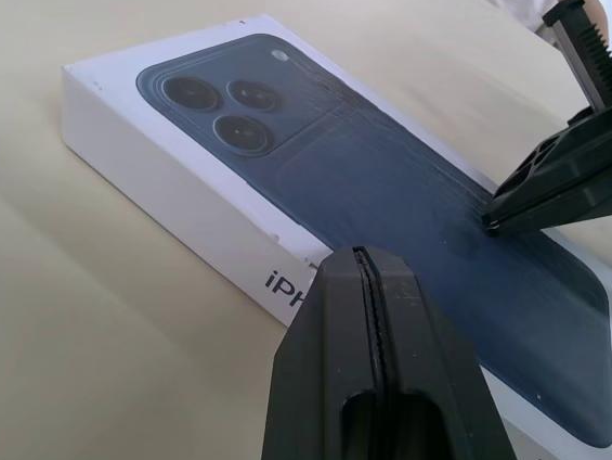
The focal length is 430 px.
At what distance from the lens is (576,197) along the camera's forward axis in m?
0.143

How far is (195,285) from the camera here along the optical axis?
13.0 centimetres

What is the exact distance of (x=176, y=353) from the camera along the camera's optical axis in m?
0.116

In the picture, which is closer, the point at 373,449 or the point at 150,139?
the point at 373,449

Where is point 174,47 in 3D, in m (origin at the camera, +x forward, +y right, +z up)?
(0.145, -0.045, 0.062)

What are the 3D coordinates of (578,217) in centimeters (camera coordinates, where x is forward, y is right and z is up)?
(14.6, 9.6, 0.4)

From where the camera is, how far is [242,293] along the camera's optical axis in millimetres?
134

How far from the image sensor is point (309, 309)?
76 mm

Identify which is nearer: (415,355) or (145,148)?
(415,355)

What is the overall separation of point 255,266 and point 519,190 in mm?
101

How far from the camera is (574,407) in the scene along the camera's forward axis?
11.7cm

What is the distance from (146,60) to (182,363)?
9.2 centimetres

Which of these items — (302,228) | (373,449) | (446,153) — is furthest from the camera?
(446,153)

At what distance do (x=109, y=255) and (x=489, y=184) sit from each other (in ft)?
0.473

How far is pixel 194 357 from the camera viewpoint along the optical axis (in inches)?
4.60

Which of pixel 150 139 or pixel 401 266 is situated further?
pixel 150 139

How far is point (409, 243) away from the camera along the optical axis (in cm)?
13.2

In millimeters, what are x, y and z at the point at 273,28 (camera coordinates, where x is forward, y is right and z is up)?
(189, -14, 90)

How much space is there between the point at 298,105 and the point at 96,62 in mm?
67

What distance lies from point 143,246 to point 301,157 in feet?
0.182

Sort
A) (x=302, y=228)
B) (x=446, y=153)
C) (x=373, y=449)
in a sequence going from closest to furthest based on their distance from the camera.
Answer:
(x=373, y=449)
(x=302, y=228)
(x=446, y=153)

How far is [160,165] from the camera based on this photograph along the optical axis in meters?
0.120

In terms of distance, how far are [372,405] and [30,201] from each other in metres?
0.120
